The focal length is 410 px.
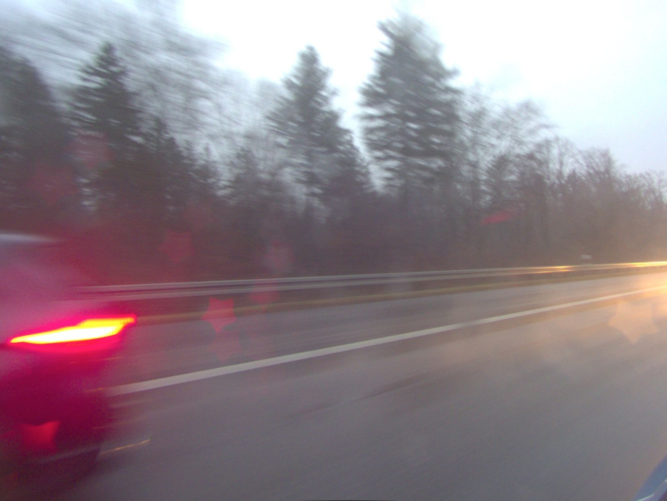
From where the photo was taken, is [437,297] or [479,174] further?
[479,174]

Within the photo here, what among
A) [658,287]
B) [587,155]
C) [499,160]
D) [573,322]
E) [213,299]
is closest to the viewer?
[573,322]

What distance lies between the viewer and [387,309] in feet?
33.6

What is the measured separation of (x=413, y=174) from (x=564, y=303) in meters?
28.2

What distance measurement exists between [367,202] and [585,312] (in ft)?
51.9

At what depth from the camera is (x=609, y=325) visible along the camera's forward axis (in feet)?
26.0

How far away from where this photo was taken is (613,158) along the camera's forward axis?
6009cm

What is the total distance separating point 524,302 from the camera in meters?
11.7

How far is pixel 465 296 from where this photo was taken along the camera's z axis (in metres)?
13.2

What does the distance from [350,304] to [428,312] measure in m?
2.50

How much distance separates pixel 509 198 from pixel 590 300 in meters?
35.7

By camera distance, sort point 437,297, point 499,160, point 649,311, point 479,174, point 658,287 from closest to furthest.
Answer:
point 649,311 → point 437,297 → point 658,287 → point 499,160 → point 479,174

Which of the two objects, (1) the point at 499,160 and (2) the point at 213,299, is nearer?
(2) the point at 213,299

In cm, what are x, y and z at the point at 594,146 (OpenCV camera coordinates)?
(4370, -1668, 6731)

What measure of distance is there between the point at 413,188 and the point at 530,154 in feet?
47.1

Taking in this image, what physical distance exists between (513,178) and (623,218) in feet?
36.9

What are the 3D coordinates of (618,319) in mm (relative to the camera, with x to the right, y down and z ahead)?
(6215, 1443, 8770)

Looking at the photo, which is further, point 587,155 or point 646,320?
point 587,155

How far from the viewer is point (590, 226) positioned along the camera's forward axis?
4075cm

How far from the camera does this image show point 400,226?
71.0ft

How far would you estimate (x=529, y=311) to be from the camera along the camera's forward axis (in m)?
9.89

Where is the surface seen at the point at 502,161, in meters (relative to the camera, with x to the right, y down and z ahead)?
(16.27, -8.23, 38.99)

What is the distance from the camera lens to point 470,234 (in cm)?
4649
